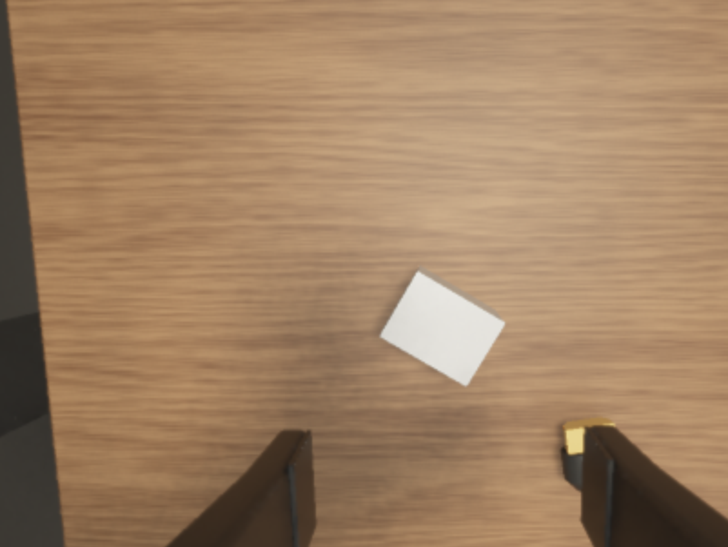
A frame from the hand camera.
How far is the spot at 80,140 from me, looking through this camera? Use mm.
292 mm
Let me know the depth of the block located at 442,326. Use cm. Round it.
24 cm
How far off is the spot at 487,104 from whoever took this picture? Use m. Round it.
0.27 m
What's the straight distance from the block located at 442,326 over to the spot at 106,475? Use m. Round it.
0.18 m
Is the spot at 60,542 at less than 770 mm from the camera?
no
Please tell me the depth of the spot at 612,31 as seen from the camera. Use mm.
263 mm
